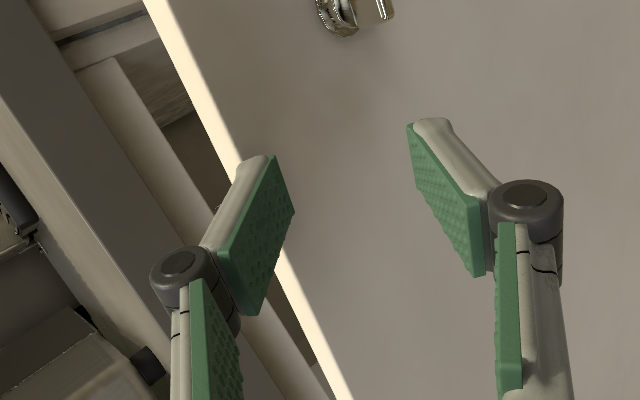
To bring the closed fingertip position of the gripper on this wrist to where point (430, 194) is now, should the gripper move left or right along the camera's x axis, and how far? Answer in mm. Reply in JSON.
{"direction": "right", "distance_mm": 25}

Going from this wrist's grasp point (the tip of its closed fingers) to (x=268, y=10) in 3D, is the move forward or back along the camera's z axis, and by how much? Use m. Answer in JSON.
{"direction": "forward", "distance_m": 0.033}

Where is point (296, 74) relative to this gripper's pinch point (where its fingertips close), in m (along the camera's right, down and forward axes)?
(-0.019, -0.047, 0.044)

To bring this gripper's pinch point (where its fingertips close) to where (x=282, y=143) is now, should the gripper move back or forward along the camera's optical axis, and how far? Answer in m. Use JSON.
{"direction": "forward", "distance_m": 0.043}

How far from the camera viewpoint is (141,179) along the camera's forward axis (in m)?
0.285

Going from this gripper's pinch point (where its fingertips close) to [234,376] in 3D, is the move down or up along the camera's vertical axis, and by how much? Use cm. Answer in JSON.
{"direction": "down", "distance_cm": 4.4}

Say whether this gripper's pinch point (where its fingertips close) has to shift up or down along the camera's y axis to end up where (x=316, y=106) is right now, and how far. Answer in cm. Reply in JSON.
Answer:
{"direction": "up", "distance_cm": 3.5}

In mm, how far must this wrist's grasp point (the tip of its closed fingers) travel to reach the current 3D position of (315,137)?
59

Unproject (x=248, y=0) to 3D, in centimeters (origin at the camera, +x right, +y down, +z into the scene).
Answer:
(-2.7, -7.6, 18.5)

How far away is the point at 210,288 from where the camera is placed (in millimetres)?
122

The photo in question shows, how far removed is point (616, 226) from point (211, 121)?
0.387m

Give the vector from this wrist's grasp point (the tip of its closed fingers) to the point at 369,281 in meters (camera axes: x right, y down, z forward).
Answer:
(0.015, 0.045, 0.083)

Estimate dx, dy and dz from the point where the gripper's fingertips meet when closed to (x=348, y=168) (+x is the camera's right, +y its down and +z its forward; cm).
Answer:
(0.4, -1.0, 6.7)

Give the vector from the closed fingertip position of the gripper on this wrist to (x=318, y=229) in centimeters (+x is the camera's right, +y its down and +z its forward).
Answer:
(-1.0, 1.8, 6.0)

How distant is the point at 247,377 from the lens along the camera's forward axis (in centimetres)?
30.4

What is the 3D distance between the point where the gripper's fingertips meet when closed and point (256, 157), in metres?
0.031

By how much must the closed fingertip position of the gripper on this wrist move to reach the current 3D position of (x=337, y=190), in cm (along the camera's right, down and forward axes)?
(-0.1, 0.1, 6.4)

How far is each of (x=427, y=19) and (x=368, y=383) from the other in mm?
187

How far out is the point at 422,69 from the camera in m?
0.250

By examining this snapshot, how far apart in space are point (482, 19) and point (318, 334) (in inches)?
7.72
